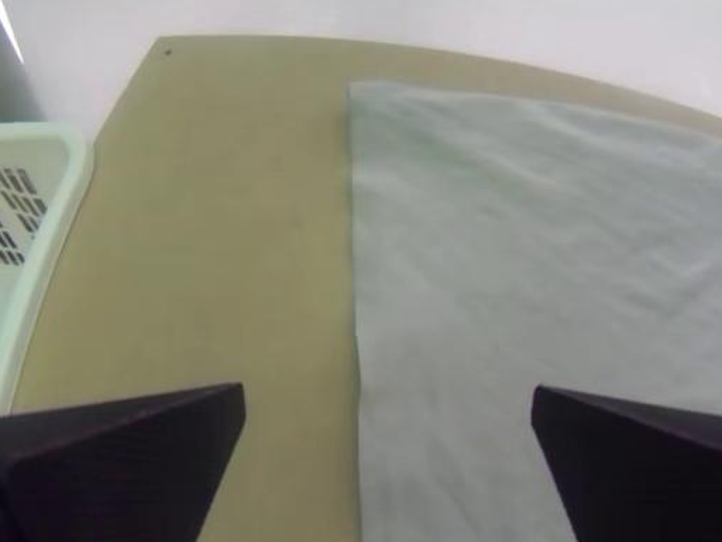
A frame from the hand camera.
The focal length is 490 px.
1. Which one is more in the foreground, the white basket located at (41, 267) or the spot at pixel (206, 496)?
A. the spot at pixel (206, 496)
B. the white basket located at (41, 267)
A
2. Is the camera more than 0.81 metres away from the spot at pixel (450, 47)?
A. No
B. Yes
A
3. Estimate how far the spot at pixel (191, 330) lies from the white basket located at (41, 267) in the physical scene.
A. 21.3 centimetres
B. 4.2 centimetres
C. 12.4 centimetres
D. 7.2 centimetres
C
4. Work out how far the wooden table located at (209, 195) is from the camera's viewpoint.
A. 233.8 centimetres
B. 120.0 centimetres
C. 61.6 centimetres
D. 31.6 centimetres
D
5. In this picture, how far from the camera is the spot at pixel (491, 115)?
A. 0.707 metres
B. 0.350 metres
B
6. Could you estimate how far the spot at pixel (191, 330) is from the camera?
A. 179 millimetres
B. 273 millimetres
B
